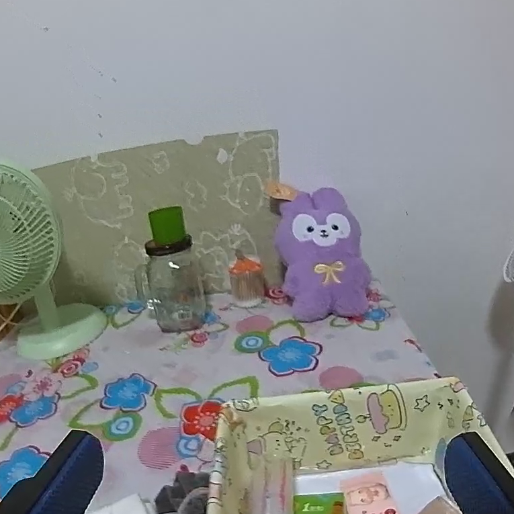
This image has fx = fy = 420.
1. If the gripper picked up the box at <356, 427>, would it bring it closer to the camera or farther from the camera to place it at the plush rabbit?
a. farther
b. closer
a
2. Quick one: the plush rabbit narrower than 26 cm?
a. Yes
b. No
a
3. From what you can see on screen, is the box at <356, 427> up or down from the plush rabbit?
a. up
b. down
b
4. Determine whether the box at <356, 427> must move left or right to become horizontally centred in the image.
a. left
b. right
a
